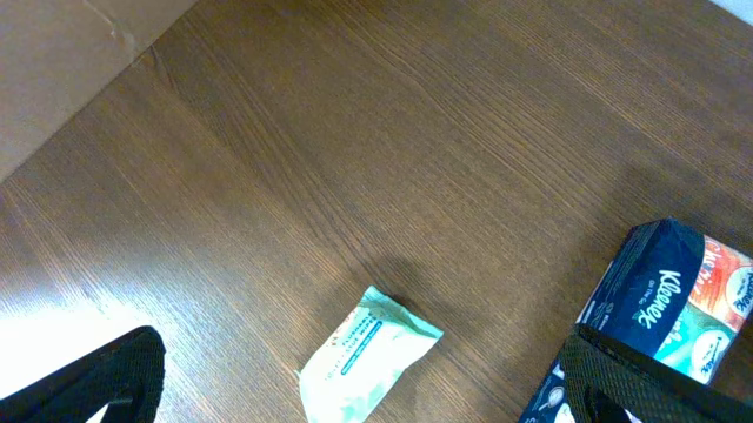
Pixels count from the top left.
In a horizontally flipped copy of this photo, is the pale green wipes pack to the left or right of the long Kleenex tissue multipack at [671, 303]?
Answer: right
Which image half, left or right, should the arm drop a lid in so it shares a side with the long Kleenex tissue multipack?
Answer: right
